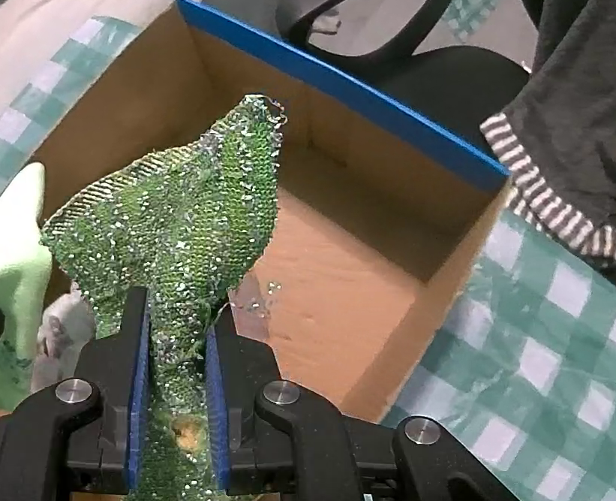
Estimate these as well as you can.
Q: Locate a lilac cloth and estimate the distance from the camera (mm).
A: There isn't a lilac cloth in this view.
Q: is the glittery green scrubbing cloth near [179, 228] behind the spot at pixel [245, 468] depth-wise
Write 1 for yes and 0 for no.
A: 1
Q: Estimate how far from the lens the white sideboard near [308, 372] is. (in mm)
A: I'd need a view that shows the white sideboard, and this one doesn't.
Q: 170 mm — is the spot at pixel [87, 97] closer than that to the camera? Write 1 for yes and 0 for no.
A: 0
